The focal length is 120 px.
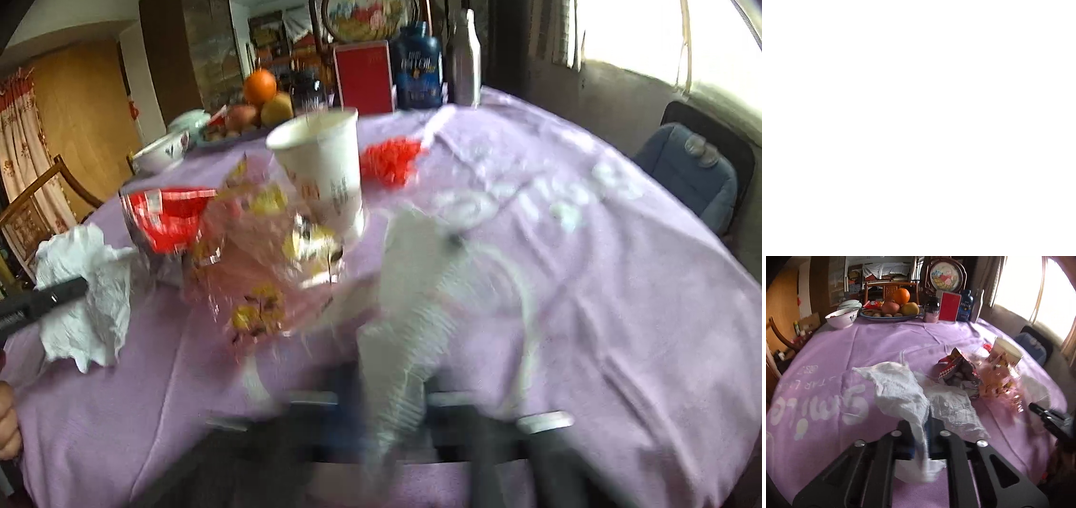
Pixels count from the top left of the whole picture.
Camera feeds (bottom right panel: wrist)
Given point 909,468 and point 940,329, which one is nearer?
point 909,468

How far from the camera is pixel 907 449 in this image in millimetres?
67

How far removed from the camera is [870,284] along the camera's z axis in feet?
2.750

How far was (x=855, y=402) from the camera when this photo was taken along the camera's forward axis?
16.1cm

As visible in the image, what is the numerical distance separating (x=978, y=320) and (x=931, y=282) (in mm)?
374

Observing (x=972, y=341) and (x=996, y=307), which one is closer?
(x=972, y=341)

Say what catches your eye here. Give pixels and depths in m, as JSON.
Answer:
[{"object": "purple tablecloth", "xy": [882, 343], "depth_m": 0.289}]

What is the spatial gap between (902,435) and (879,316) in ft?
1.558

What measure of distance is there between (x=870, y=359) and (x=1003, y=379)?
0.262 m

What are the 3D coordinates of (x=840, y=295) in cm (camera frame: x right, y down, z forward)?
(-190.2, -195.7, 176.2)

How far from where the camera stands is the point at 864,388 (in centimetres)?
18.3

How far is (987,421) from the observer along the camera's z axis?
0.163m

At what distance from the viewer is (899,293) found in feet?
1.285

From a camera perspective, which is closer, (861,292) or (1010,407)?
(1010,407)

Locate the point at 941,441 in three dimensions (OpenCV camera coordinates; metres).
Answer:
(0.014, 0.042, 0.073)

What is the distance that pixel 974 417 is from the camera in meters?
0.139

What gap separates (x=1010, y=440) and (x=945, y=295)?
21.59 inches

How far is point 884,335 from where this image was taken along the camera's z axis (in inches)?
12.78
